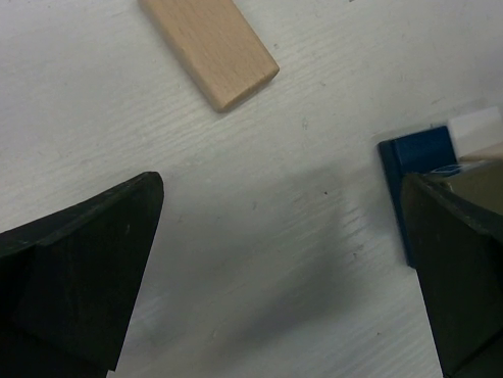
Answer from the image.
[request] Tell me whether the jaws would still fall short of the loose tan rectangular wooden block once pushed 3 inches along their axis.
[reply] no
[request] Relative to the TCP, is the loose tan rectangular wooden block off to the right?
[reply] no
